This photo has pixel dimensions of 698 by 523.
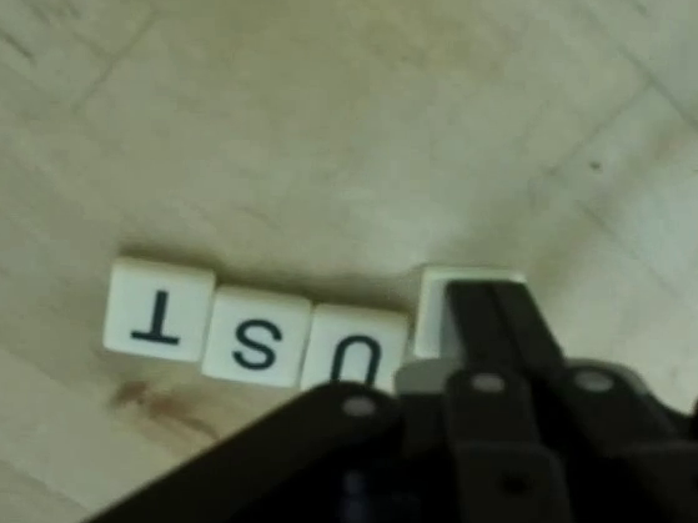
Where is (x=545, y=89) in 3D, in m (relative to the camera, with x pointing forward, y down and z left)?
(0.156, -0.029, -0.033)

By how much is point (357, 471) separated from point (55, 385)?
8.6cm

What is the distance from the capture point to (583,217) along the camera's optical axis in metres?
0.168

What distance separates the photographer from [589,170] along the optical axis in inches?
6.45

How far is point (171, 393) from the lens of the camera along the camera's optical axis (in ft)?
0.593

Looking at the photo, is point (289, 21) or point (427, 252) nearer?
point (289, 21)

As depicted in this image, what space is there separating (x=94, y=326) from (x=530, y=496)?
102 mm

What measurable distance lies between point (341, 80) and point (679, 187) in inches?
2.55

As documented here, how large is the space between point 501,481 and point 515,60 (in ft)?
0.261

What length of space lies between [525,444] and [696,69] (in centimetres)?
8.2

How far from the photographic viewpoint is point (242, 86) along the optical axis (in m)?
0.152

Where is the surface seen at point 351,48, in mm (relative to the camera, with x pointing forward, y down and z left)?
(150, -35, 0)

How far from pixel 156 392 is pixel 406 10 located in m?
0.088

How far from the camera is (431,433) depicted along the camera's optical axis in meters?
0.126

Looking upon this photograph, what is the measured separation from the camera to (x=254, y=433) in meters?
0.114

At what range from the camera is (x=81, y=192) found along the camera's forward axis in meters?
0.159

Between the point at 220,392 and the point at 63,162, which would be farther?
the point at 220,392

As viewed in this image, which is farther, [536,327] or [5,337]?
[5,337]

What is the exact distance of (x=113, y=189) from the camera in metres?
0.159

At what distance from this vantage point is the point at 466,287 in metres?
0.166

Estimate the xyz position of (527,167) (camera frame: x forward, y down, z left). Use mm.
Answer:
(163, -17, -31)
